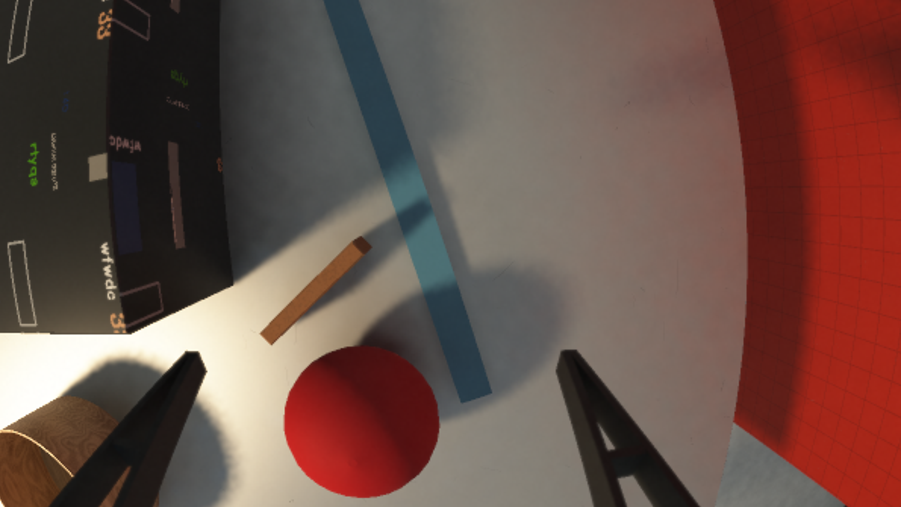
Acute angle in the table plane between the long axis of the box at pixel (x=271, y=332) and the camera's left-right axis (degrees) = 43
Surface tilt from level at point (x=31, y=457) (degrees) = 89
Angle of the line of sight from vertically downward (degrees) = 8
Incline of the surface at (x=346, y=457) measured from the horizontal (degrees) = 7
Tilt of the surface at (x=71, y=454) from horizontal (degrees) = 90
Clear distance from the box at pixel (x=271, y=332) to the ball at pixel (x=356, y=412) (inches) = 0.7
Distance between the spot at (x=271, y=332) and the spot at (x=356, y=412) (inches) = 2.1
